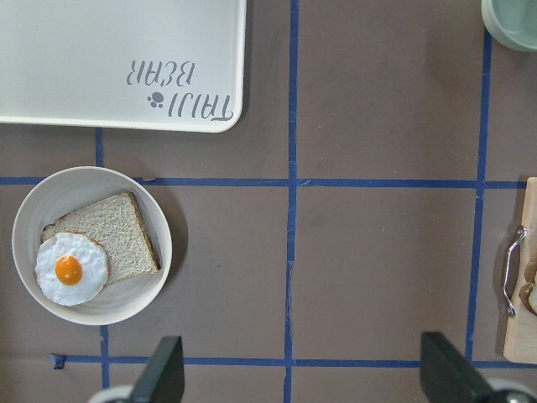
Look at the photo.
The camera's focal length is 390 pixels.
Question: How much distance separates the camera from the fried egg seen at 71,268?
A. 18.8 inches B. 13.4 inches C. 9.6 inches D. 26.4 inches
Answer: A

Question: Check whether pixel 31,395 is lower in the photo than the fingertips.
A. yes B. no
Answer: A

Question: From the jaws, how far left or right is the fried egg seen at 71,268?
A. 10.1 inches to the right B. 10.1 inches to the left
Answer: B

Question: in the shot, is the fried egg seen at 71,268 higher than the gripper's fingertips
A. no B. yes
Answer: B

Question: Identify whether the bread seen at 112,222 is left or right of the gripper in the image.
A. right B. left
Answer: B

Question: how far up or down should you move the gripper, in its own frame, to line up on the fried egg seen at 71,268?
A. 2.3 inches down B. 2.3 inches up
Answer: A

